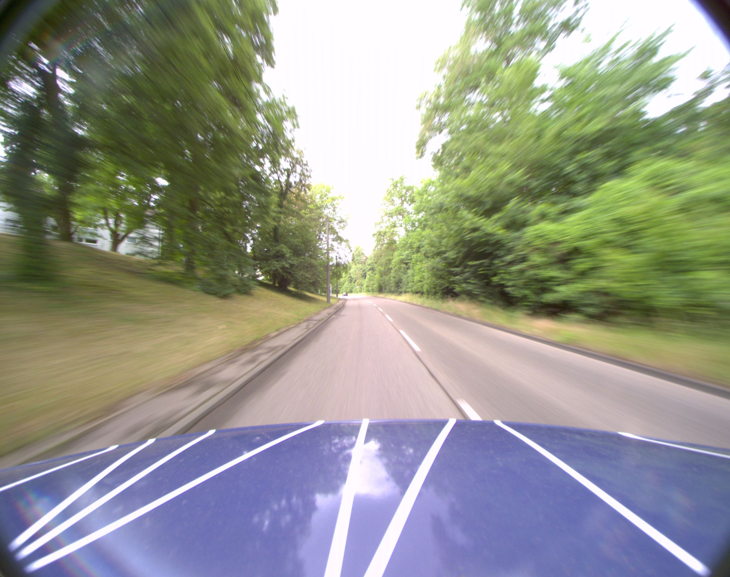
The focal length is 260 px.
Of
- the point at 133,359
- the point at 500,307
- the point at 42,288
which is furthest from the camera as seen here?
the point at 500,307

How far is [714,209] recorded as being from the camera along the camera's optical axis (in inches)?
249

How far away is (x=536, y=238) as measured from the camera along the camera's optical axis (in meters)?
8.07

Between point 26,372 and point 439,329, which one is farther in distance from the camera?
point 439,329

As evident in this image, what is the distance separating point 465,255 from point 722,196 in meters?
7.39

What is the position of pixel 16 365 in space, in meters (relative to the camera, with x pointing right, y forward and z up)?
(-5.02, 3.67, -1.07)

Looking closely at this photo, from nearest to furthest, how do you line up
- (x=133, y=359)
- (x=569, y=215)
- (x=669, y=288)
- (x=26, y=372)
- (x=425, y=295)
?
1. (x=26, y=372)
2. (x=133, y=359)
3. (x=669, y=288)
4. (x=569, y=215)
5. (x=425, y=295)

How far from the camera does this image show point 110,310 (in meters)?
6.28

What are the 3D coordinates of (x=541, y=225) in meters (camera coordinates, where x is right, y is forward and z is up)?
(5.88, 8.62, 2.21)

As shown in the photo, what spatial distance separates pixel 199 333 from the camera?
708 centimetres

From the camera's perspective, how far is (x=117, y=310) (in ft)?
21.3

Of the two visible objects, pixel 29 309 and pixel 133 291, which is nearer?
pixel 29 309

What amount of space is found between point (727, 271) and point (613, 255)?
2041 millimetres

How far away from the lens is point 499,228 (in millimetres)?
9888

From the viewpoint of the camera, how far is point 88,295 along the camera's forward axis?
664cm

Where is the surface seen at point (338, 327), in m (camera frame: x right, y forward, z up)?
(-1.27, 11.59, -1.65)

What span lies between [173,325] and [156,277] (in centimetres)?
509

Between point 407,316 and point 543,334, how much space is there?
7.90m

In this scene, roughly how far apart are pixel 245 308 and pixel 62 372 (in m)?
7.65

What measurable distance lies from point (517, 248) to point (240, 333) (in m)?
9.89

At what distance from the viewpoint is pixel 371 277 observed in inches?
2786

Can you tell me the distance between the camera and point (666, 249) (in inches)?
206
